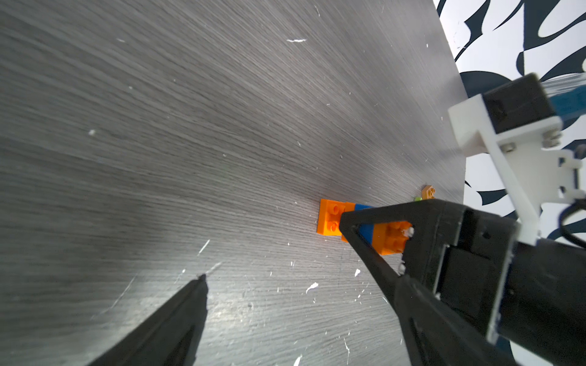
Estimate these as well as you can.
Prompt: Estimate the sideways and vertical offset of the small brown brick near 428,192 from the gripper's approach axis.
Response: right: 253 millimetres, down: 112 millimetres

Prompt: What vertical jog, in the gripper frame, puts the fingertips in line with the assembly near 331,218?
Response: down: 37 millimetres

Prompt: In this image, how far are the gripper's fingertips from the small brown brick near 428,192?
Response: 389 millimetres

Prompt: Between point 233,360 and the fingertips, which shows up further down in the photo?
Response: point 233,360

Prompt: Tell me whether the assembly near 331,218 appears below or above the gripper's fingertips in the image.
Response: above

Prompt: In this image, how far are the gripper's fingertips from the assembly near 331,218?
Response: 112 millimetres

